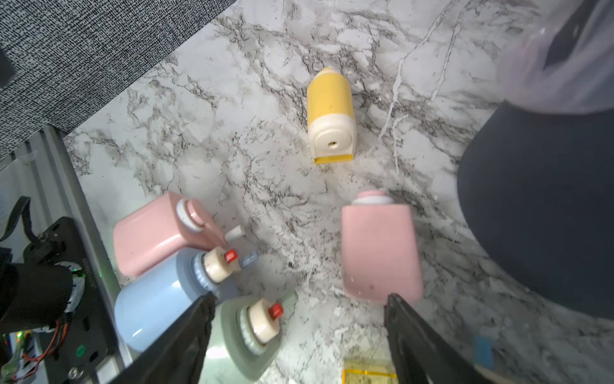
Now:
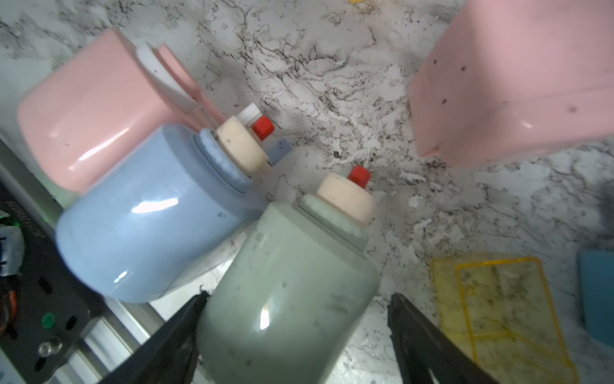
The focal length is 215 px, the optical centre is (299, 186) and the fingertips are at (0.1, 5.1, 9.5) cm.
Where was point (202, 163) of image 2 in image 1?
[190, 278]
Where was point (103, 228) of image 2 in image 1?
[136, 304]
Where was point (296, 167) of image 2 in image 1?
[262, 269]
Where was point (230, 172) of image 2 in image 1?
[203, 285]
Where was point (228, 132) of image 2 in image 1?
[209, 259]
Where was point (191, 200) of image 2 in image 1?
[179, 299]
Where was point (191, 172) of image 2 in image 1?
[182, 285]
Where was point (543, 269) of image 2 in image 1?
out of view
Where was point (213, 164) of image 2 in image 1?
[196, 279]
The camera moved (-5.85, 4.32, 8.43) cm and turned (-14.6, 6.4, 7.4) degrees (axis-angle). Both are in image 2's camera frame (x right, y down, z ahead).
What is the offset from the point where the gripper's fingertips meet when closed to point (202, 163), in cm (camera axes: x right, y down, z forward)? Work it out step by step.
Same point in image 1: (190, 278)
Lens distortion: small, but non-square pixels can throw off triangulation
Depth by eye ≈ 8.5 cm
Right of the camera = (x − centre x) × depth ÷ focal length = (202 − 299) × 8.5 ÷ 215 = -3.8 cm
Down from the camera = (y − centre y) × depth ÷ focal length = (163 − 186) × 8.5 ÷ 215 = -0.9 cm
From the fingertips = (right, down, depth) − fingertips = (-3.8, -0.9, 8.5) − (0.1, 5.1, 9.5) = (-3.9, -6.0, -1.0) cm
Between the fingers? no
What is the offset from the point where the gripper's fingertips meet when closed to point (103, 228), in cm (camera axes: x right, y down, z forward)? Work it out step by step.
Same point in image 1: (136, 304)
Lens distortion: small, but non-square pixels can throw off triangulation
Depth by eye ≈ 7.8 cm
Right of the camera = (x − centre x) × depth ÷ focal length = (103 − 299) × 7.8 ÷ 215 = -7.1 cm
Down from the camera = (y − centre y) × depth ÷ focal length = (228 − 186) × 7.8 ÷ 215 = 1.5 cm
From the fingertips = (right, down, depth) − fingertips = (-7.1, 1.5, 7.8) − (0.1, 5.1, 9.5) = (-7.2, -3.6, -1.7) cm
Between the fingers? no
